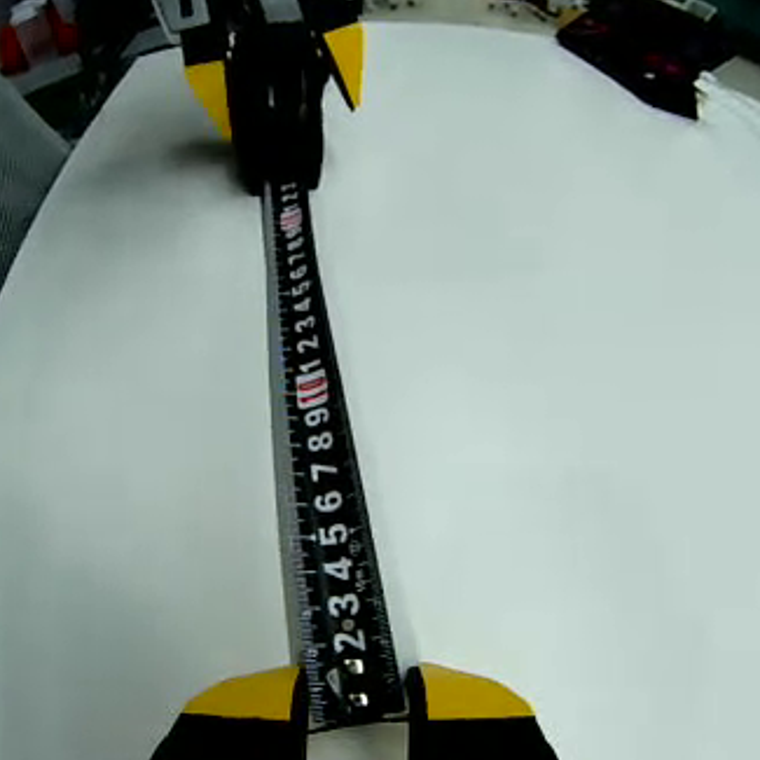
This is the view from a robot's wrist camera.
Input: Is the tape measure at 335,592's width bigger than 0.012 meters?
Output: Yes.
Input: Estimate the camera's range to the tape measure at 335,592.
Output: It's about 12.6 centimeters away.
